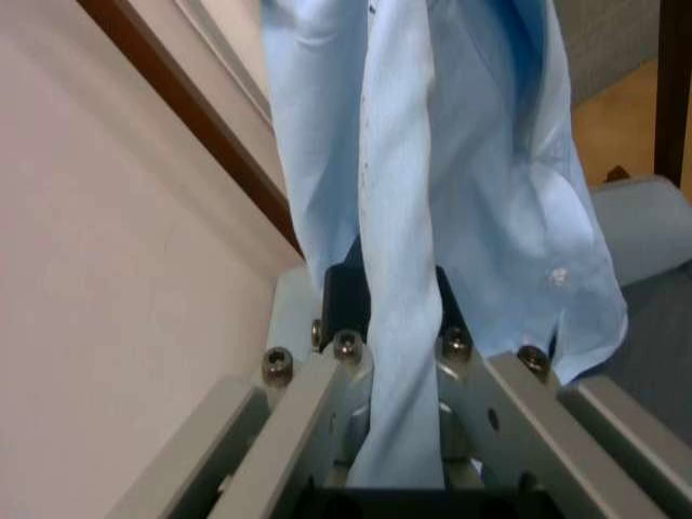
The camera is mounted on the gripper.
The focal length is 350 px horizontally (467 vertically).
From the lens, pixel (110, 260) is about 506mm away.
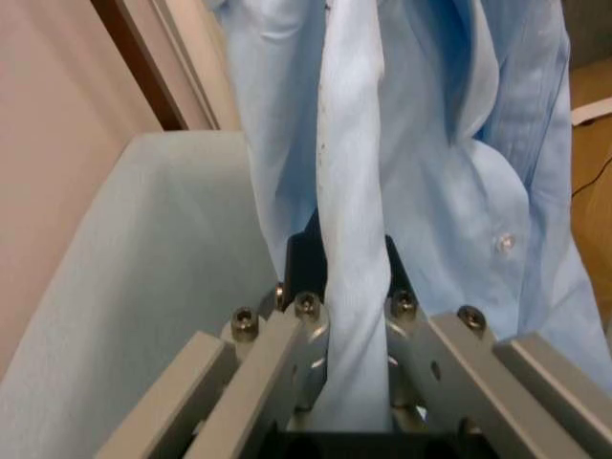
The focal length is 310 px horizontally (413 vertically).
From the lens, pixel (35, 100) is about 513mm away.
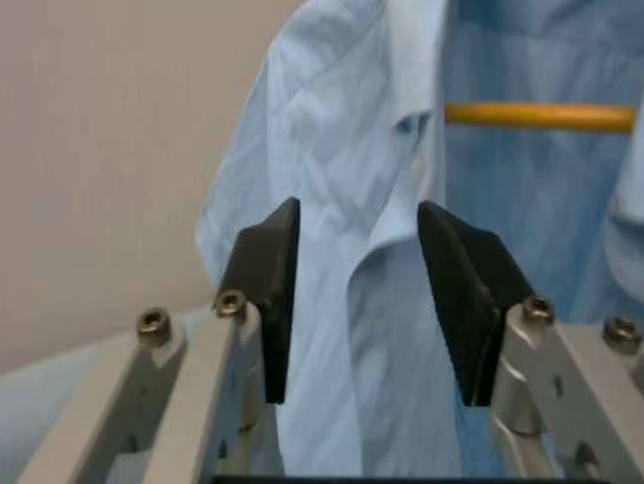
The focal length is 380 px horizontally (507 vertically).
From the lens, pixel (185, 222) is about 576mm away.
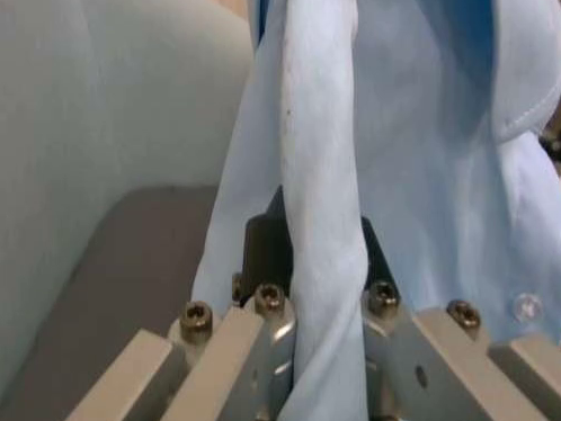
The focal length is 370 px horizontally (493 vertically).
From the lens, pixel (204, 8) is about 557mm away.
